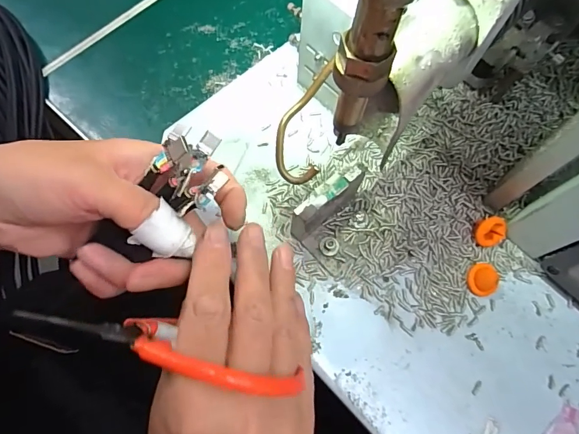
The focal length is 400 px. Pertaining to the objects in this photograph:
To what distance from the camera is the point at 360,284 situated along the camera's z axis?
0.249 meters

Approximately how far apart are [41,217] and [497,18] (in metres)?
0.204

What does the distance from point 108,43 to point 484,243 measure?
0.324 meters

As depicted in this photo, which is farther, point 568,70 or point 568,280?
point 568,70

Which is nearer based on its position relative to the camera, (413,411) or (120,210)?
(120,210)

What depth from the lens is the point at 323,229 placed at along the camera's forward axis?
25.8 centimetres

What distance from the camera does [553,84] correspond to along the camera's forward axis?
30.8 centimetres

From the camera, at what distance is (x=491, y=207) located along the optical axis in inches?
10.54

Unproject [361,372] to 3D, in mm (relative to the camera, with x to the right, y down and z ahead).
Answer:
(42, 90, 232)

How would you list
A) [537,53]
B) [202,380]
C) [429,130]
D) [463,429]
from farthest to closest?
[429,130] > [537,53] > [463,429] > [202,380]

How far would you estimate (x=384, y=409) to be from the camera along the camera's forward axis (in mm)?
225

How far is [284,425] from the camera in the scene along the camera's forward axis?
166mm

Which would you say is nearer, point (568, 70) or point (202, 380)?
point (202, 380)

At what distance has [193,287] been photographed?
0.168 metres

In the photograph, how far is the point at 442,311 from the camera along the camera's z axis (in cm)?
24.6

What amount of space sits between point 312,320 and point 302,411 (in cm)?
7.1

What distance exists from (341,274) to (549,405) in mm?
138

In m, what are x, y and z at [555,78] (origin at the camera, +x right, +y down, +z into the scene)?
(0.205, -0.107, 0.310)

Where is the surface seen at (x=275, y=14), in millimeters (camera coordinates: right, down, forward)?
(-12, -173, 343)

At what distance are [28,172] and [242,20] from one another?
0.235 meters

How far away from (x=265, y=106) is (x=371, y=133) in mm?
113

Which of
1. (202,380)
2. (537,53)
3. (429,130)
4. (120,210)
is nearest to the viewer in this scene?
(202,380)

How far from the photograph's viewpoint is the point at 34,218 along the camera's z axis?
0.175 meters
